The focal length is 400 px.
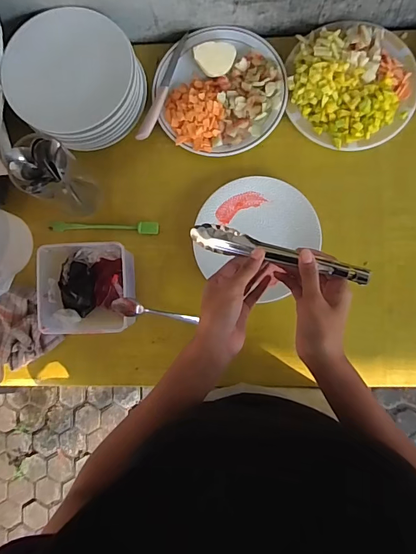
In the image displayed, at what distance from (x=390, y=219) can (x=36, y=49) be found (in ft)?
2.055

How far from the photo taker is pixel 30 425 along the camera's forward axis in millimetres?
1454

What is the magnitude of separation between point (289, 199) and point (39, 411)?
1261 mm

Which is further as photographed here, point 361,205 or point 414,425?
point 414,425

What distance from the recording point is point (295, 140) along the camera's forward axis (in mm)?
672

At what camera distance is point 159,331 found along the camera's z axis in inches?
26.20

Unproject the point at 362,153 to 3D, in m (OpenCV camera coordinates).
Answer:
(0.258, -0.206, 0.660)

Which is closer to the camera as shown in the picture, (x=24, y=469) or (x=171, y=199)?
(x=171, y=199)

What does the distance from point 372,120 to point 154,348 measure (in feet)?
1.696

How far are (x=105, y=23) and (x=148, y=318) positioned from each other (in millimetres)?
463

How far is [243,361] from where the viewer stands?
0.665 m

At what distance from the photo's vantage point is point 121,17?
0.656m

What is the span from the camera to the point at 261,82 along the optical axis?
2.162ft

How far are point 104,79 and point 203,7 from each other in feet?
0.647

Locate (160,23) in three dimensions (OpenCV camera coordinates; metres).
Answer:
(-0.080, -0.432, 0.673)

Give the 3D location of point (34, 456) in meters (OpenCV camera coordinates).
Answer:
(-0.631, 0.653, 1.441)

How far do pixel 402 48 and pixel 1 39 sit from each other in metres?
0.639

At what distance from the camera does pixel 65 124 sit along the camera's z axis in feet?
2.108

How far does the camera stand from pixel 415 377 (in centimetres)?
64.1

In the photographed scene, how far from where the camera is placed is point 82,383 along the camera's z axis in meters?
0.678
